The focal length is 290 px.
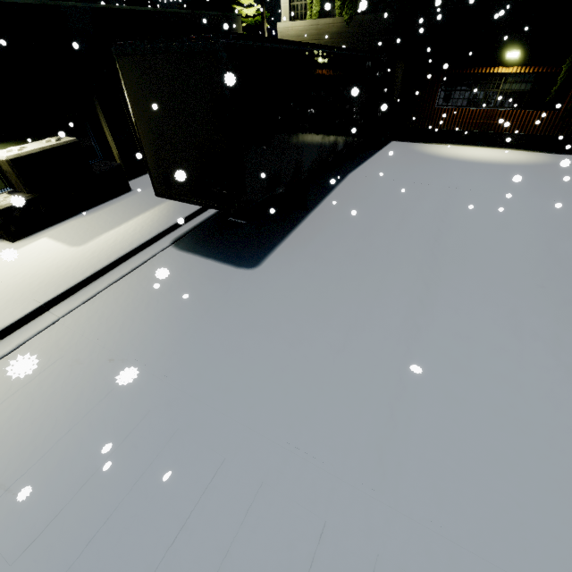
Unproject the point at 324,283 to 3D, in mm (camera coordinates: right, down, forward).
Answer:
(858, -49, 6312)

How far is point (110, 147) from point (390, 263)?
10.7 m

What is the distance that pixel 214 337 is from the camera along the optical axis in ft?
17.4

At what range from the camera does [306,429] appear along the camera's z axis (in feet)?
13.0

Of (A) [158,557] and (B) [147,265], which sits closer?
(A) [158,557]

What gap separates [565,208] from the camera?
845 centimetres

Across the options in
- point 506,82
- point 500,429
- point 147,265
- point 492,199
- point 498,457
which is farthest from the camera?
point 506,82

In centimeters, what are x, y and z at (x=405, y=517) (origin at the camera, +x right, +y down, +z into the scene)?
(133, 257, 319)

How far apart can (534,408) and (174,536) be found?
4910mm

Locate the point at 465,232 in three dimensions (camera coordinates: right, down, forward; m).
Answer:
(4.81, -1.43, 7.68)

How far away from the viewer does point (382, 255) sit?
706 centimetres

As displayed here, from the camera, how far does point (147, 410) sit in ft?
14.0

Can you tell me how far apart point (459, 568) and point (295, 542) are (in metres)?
1.65

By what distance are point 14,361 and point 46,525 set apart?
3.21 metres

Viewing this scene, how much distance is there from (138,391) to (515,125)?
64.8ft

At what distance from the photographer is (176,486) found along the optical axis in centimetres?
351

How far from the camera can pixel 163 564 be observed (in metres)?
2.97

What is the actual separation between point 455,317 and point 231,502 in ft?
15.6

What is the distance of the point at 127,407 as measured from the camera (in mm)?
4312

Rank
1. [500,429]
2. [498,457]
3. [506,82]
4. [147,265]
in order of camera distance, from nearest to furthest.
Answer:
[498,457], [500,429], [147,265], [506,82]

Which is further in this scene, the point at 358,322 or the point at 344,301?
the point at 344,301

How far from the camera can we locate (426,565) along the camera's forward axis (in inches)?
114

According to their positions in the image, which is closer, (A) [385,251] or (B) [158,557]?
(B) [158,557]
